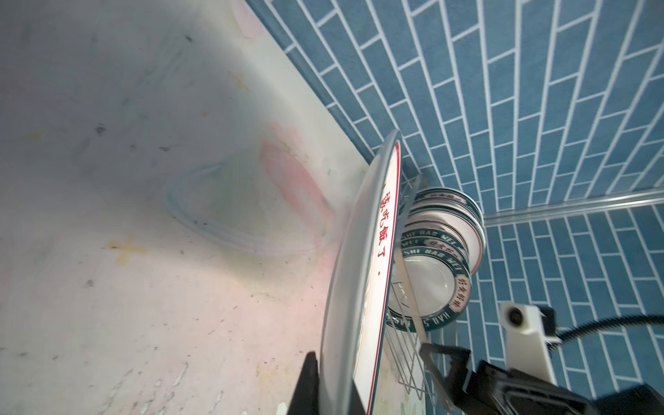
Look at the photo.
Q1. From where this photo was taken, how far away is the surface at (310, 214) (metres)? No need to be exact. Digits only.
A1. 0.36

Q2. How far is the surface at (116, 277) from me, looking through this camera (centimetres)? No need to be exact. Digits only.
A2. 17

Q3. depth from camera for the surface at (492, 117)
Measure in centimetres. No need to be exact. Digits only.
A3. 47

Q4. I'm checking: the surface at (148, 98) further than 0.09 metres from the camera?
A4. Yes

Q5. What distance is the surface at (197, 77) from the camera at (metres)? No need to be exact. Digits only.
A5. 0.24

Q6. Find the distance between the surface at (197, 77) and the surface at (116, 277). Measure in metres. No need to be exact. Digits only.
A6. 0.19

